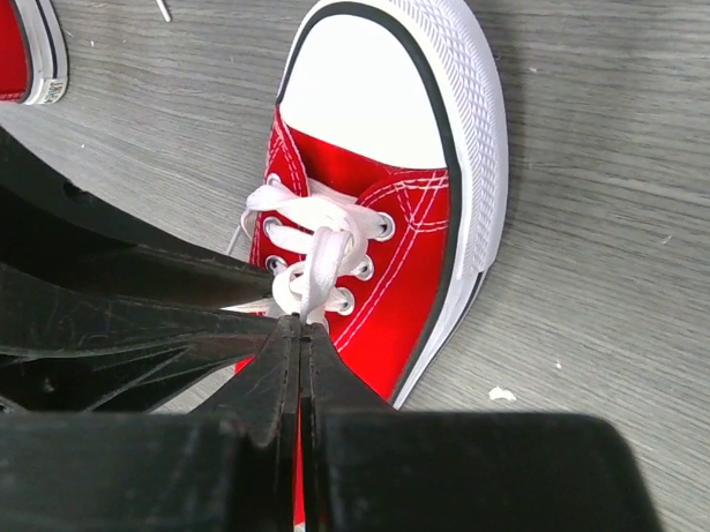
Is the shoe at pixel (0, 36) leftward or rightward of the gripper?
Left, I think.
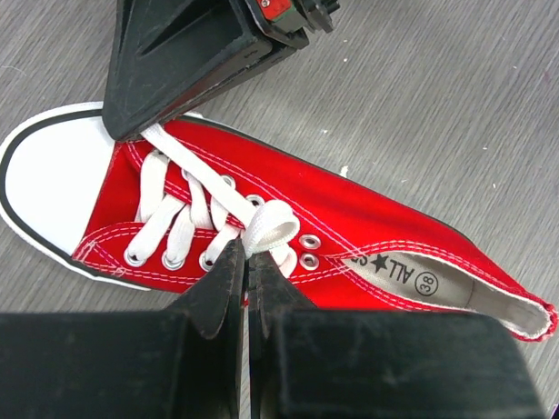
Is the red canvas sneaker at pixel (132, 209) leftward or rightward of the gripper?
Left, I think.
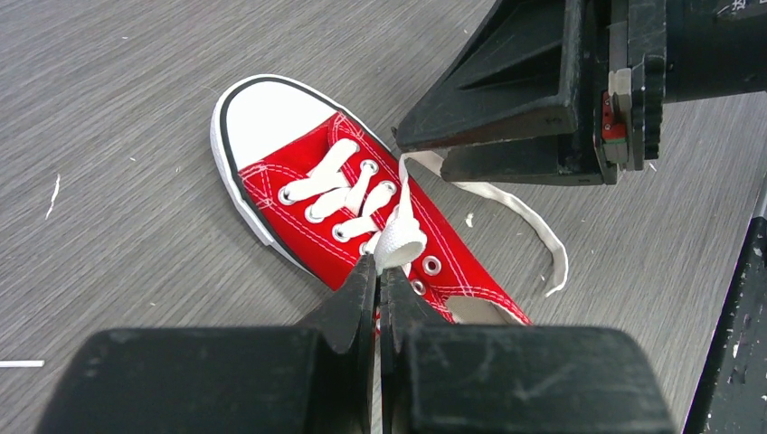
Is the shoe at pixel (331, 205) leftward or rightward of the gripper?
Left, I think.
